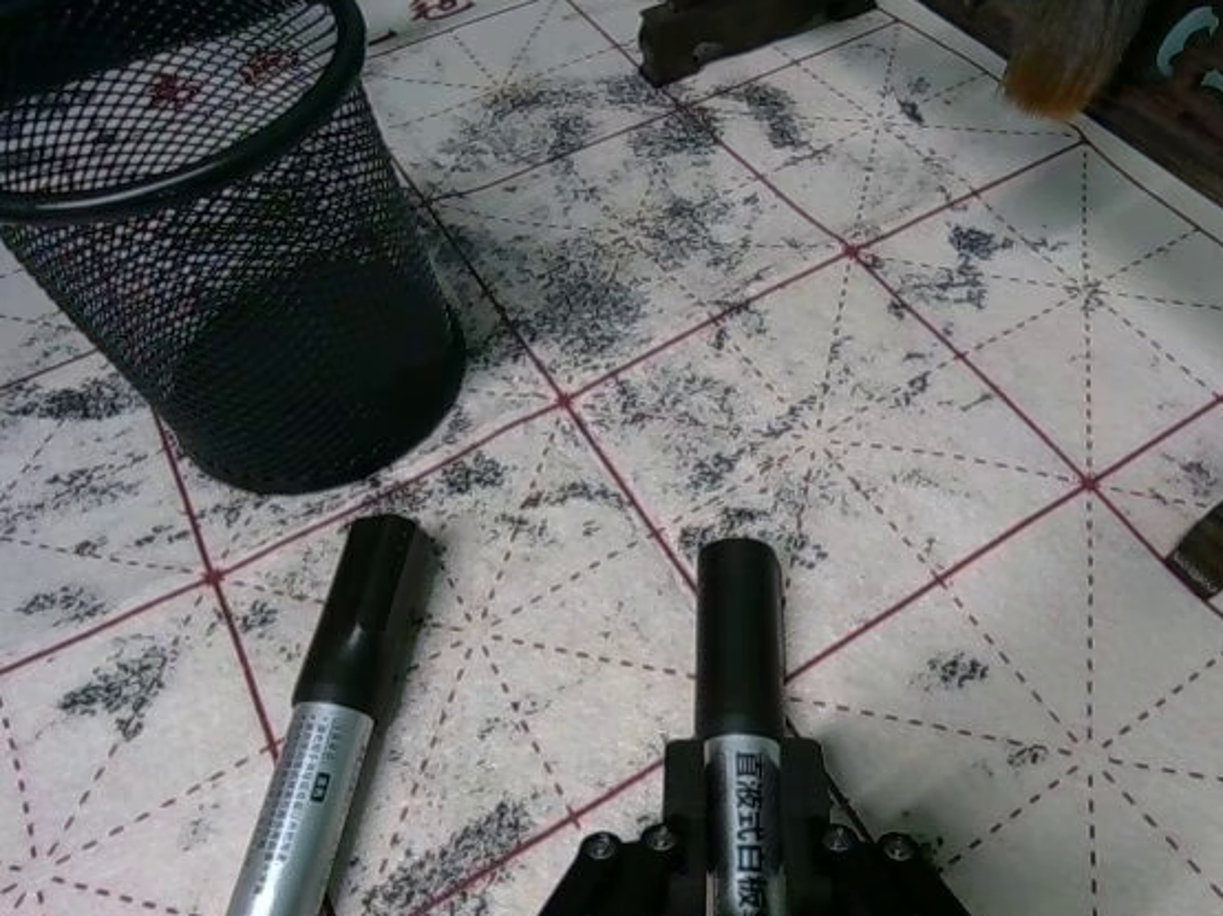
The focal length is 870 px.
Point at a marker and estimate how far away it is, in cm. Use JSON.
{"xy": [360, 650], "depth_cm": 18.6}
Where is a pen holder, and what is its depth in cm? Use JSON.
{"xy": [204, 201], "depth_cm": 15.8}
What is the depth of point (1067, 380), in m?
0.237
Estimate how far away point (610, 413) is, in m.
0.238
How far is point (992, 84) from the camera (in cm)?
31.1
